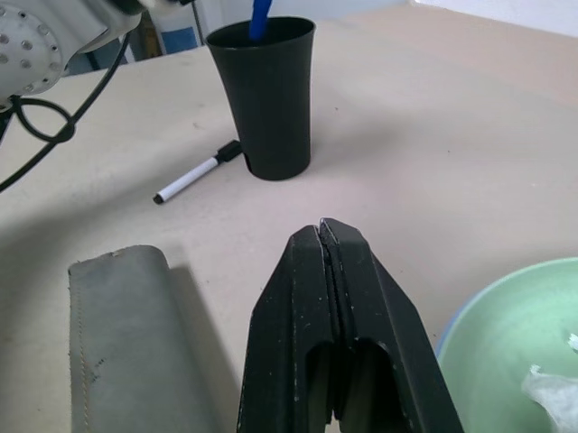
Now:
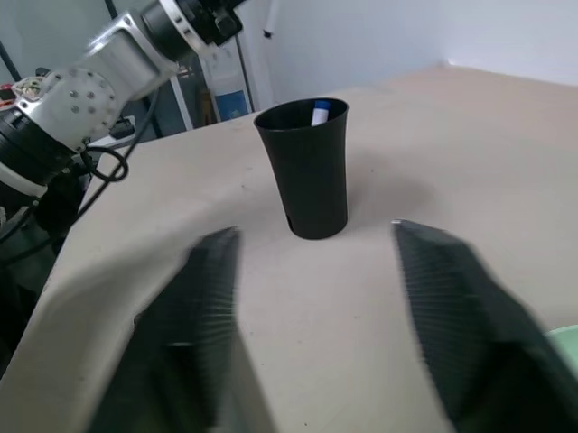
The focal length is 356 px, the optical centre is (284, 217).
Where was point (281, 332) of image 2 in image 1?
[240, 279]
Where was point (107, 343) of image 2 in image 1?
[40, 297]
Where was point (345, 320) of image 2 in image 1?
hidden
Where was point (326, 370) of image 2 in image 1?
hidden
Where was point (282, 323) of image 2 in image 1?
[241, 269]
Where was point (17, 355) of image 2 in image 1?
out of view
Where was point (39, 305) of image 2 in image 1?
out of view
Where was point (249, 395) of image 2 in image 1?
[207, 346]
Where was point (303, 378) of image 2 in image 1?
hidden
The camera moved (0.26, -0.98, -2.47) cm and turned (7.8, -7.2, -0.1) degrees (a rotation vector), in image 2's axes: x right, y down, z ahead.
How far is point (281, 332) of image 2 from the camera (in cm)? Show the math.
Same point in image 1: (240, 279)
Lens distortion: small
With the camera's turn undone = (240, 279) rotated by (-7.8, 7.2, 0.1) degrees = (284, 330)
Disparity in x = 284 - 281 = 3 px, too small to triangulate
Depth ≈ 23.7 cm
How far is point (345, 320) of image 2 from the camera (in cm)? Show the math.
Same point in image 1: hidden, so can't triangulate
Depth ≈ 23.7 cm
